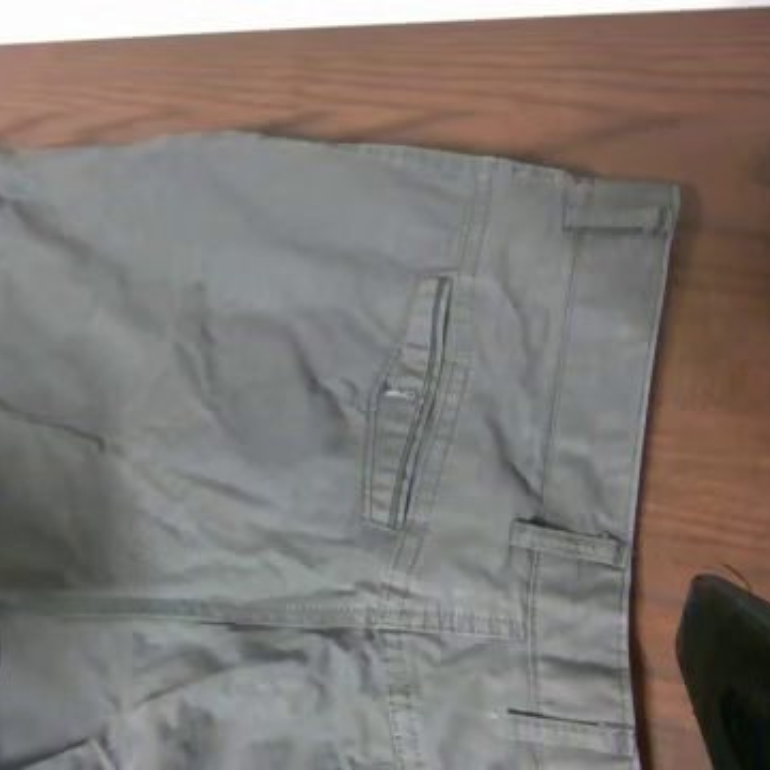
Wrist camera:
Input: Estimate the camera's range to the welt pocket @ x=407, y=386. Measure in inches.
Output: 14in
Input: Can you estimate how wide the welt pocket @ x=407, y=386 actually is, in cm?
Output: 3cm
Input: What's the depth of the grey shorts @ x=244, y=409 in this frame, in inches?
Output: 15in
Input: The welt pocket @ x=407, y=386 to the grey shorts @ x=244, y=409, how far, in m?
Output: 0.09m
